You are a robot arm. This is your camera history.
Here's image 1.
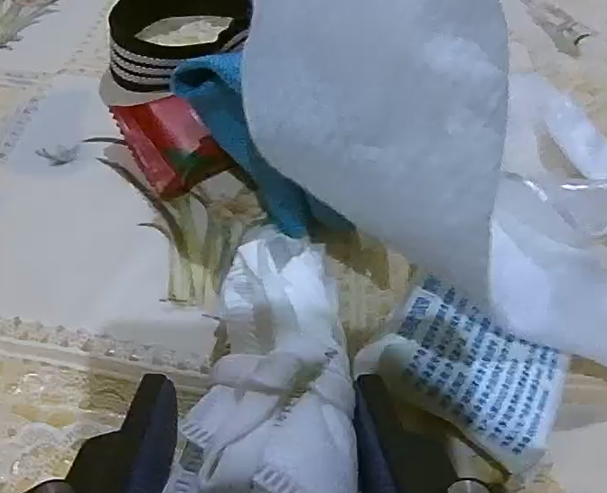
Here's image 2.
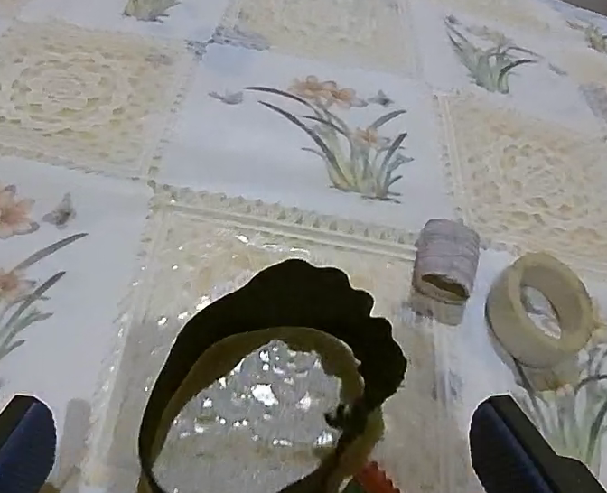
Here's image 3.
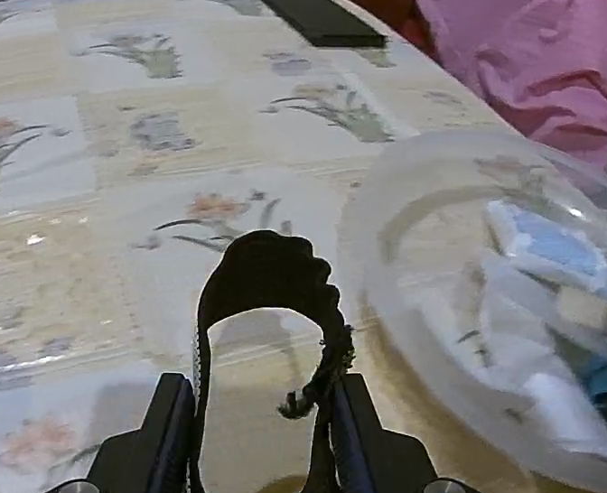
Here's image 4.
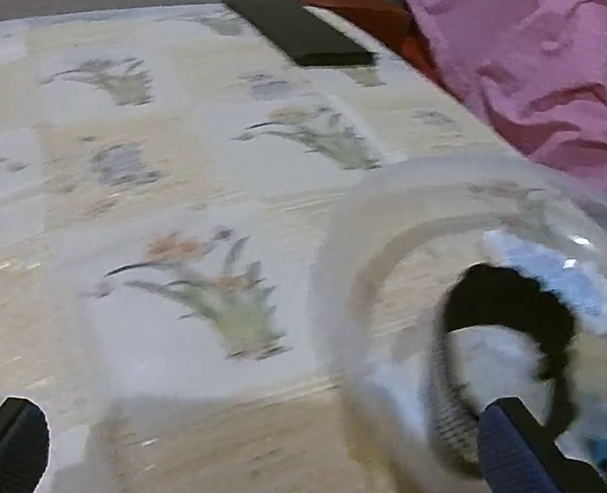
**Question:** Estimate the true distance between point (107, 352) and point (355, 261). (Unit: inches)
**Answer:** 4.8 inches.

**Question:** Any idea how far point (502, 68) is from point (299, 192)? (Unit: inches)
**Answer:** 36.9 inches.

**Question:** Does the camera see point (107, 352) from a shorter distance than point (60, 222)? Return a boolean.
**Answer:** True

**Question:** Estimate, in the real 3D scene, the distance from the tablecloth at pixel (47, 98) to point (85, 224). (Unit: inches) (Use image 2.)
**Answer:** 2.9 inches.

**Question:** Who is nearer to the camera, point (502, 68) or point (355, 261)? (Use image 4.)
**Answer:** Point (355, 261).

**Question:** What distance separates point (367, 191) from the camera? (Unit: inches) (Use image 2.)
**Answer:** 8.1 inches.

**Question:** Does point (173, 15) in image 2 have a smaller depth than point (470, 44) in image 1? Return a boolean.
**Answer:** False

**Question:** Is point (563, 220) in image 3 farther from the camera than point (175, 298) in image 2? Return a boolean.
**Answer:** True

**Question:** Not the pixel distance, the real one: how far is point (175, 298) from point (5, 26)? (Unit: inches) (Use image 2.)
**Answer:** 7.3 inches.

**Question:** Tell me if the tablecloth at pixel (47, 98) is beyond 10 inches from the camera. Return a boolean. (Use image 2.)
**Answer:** False

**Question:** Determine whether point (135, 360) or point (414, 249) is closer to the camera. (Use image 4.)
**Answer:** Point (135, 360).

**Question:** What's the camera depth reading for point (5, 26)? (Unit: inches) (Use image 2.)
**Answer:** 9.3 inches.

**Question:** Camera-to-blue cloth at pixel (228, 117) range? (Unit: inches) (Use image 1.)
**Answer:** 5.7 inches.

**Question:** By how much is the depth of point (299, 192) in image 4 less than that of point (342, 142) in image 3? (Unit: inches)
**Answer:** 1.8 inches.

